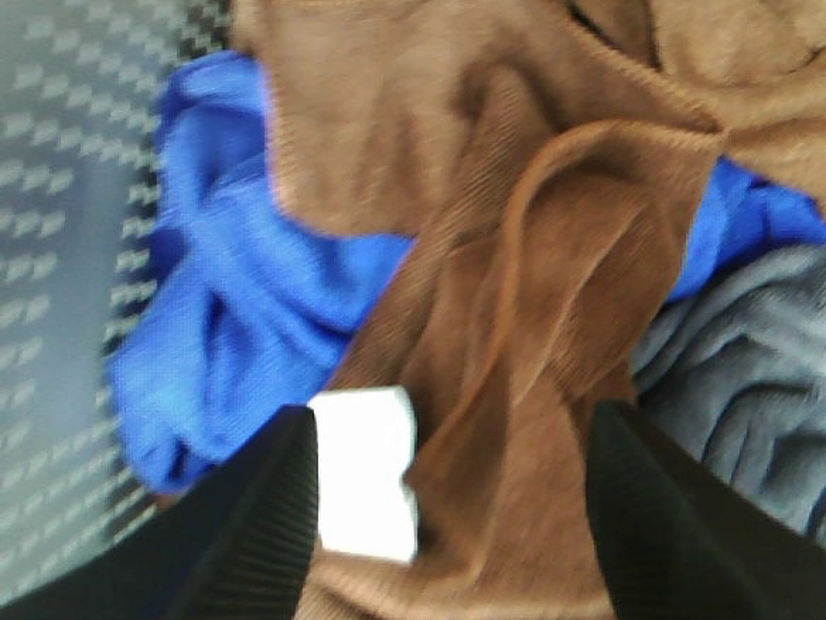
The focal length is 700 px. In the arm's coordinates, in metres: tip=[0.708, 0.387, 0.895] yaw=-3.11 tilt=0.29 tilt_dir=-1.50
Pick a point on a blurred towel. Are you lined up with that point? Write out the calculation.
Blurred towel: pixel (524, 360)
Where the gripper would land: (447, 398)
Offset right in the image: about 0.019 m
Offset up in the image: about 0.006 m
Image right, in the arm's axes = (cos(yaw), sin(yaw)) = (cos(-3.11), sin(-3.11)) = (-1.000, -0.032)
Image up, in the arm's axes = (-sin(yaw), cos(yaw)) = (0.032, -1.000)
Move = offset right * image right + offset up * image up = 0.019 * (-1.000, -0.032) + 0.006 * (0.032, -1.000) = (-0.019, -0.007) m
New position = tip + move = (0.708, 0.387) + (-0.019, -0.007) = (0.689, 0.380) m
Length of the move = sqrt((-0.019)^2 + (-0.007)^2) = 0.02025 m
Lined up (within 0.02 m)? 0.02025 >= 0.02, so no
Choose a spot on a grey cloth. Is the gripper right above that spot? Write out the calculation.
Grey cloth: pixel (771, 360)
Where the gripper would land: (447, 398)
Offset right in the image: about 0.101 m
Offset up in the image: about -0.001 m
Image right, in the arm's axes = (cos(yaw), sin(yaw)) = (cos(-3.11), sin(-3.11)) = (-1.000, -0.032)
Image up, in the arm's axes = (-sin(yaw), cos(yaw)) = (0.032, -1.000)
Move = offset right * image right + offset up * image up = 0.101 * (-1.000, -0.032) + (-0.001) * (0.032, -1.000) = (-0.101, -0.002) m
New position = tip + move = (0.708, 0.387) + (-0.101, -0.002) = (0.607, 0.385) m
Length of the move = sqrt((-0.101)^2 + (-0.002)^2) = 0.101 m
Lined up (within 0.02 m)? 0.101 >= 0.02, so no
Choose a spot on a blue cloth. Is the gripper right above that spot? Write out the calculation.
Blue cloth: pixel (228, 330)
Where the gripper would land: (447, 398)
Offset right in the image: about -0.066 m
Offset up in the image: about 0.005 m
Image right, in the arm's axes = (cos(yaw), sin(yaw)) = (cos(-3.11), sin(-3.11)) = (-1.000, -0.032)
Image up, in the arm's axes = (-sin(yaw), cos(yaw)) = (0.032, -1.000)
Move = offset right * image right + offset up * image up = -0.066 * (-1.000, -0.032) + 0.005 * (0.032, -1.000) = (0.066, -0.003) m
New position = tip + move = (0.708, 0.387) + (0.066, -0.003) = (0.774, 0.384) m
Length of the move = sqrt(0.066^2 + (-0.003)^2) = 0.066 m
Lined up (within 0.02 m)? 0.066 >= 0.02, so no
